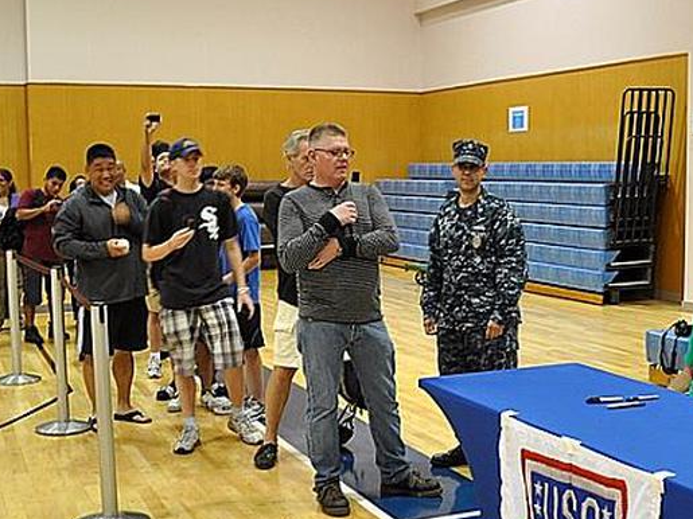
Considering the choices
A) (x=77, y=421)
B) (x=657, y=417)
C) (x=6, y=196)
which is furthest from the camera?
(x=6, y=196)

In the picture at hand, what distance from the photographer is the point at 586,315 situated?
11286 mm

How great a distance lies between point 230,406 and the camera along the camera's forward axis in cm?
671

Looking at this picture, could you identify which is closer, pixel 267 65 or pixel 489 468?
pixel 489 468

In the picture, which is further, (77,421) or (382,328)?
(77,421)

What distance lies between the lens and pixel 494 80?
1622 cm

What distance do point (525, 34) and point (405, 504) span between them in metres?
11.5

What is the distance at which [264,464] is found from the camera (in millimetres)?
5606

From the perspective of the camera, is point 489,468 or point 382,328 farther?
point 382,328

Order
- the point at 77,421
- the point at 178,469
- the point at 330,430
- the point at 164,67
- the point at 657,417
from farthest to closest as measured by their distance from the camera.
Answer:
1. the point at 164,67
2. the point at 77,421
3. the point at 178,469
4. the point at 330,430
5. the point at 657,417

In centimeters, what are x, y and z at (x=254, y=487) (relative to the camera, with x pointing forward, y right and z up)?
(534, -44, -110)

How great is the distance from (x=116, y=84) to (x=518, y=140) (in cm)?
600

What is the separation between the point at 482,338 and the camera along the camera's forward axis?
5251 millimetres

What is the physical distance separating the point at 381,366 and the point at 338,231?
68 cm

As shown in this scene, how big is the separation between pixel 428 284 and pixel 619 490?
2554 mm

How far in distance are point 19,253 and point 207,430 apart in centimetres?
329

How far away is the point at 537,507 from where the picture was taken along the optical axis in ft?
11.1

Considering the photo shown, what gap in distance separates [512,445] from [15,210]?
6.29m

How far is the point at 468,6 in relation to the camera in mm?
16854

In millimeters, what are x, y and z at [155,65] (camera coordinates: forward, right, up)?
(16919, -2848, 2904)

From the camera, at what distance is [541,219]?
13.4 m

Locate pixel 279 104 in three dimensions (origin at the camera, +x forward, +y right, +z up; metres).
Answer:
(17.66, -1.05, 2.45)

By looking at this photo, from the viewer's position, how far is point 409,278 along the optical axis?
15.2 m
